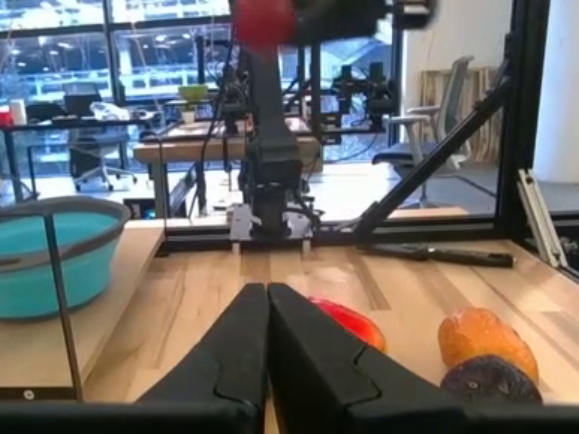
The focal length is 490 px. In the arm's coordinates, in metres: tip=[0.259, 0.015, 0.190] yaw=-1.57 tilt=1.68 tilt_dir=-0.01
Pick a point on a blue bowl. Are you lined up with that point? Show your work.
Blue bowl: pixel (9, 292)
Going straight down, the gripper lands: below the image
Gap right in the image ≈ -0.208 m
Gap up in the image ≈ 0.294 m
Image right, in the arm's axes = (cos(yaw), sin(yaw)) = (cos(-1.57), sin(-1.57)) = (0.001, -1.000)
Image up, in the arm's axes = (-sin(yaw), cos(yaw)) = (1.000, 0.001)
Move = gap right · image right + gap up · image up = -0.208 · (0.001, -1.000) + 0.294 · (1.000, 0.001) = (0.294, 0.208) m
New position = tip + move = (0.259, 0.015) + (0.294, 0.208) = (0.553, 0.223) m
Distance to move = √(0.294² + 0.208²) = 0.360 m
Lined up (within 0.02 m)? 0.360 ≥ 0.02, so no
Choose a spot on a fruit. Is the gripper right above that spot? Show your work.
Fruit: pixel (475, 334)
Going straight down, the gripper lands: below the image
Gap right in the image ≈ 0.181 m
Gap up in the image ≈ 0.255 m
Image right, in the arm's axes = (cos(yaw), sin(yaw)) = (cos(-1.57), sin(-1.57)) = (0.001, -1.000)
Image up, in the arm's axes = (-sin(yaw), cos(yaw)) = (1.000, 0.001)
Move = gap right · image right + gap up · image up = 0.181 · (0.001, -1.000) + 0.255 · (1.000, 0.001) = (0.255, -0.181) m
New position = tip + move = (0.259, 0.015) + (0.255, -0.181) = (0.514, -0.166) m
Distance to move = √(0.255² + (-0.181)²) = 0.313 m
Lined up (within 0.02 m)? 0.313 ≥ 0.02, so no
